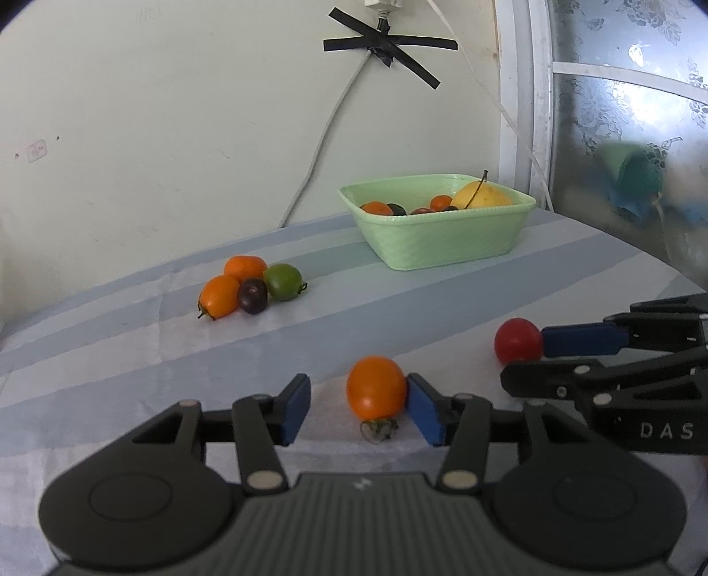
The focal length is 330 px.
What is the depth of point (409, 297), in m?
0.243
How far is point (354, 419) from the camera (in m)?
0.156
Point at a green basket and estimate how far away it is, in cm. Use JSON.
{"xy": [443, 239], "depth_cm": 25.9}
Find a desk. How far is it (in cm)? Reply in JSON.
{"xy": [443, 310], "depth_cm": 22.7}
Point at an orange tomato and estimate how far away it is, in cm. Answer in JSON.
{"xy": [376, 388], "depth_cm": 13.5}
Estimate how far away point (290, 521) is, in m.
0.047
